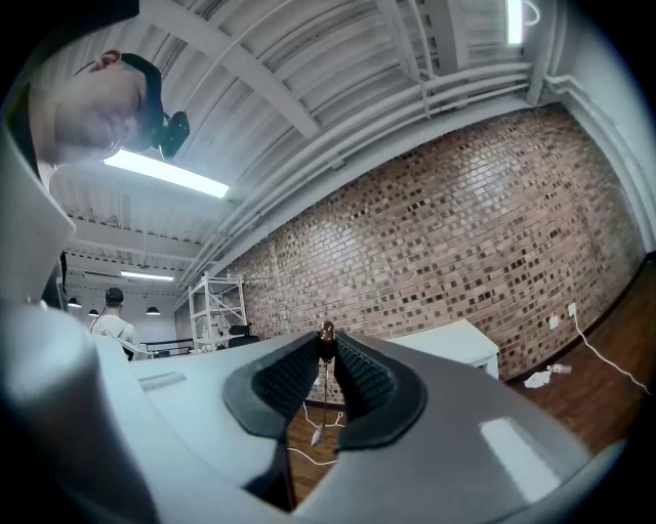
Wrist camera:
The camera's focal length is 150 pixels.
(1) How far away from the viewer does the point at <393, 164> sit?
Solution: 1.39 m
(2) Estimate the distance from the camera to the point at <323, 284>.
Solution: 1.61 m
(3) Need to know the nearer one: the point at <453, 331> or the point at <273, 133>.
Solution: the point at <453, 331>
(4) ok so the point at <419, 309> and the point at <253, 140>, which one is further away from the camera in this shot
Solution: the point at <253, 140>
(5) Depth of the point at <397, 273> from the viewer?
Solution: 1.25 m
